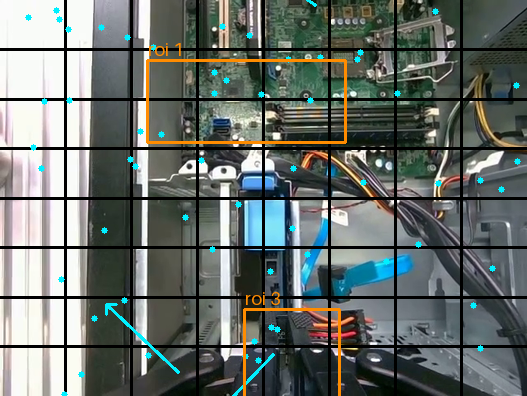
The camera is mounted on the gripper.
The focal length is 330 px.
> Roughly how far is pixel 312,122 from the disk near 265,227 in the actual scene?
About 16.7 cm, straight-line.
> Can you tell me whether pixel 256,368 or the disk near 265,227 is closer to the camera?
It looks like pixel 256,368 is nearer.
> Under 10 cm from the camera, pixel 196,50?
No
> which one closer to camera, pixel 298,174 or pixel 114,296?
Pixel 114,296 sits closer.
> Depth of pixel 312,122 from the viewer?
Estimated at 30.5 cm.
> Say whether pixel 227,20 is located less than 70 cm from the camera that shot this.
Yes
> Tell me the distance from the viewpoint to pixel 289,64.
About 32.2 cm from the camera.
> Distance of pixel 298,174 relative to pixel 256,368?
roughly 16.6 cm
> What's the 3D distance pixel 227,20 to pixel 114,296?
roughly 27.3 cm
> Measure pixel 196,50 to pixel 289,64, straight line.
Looks like 9.3 cm.
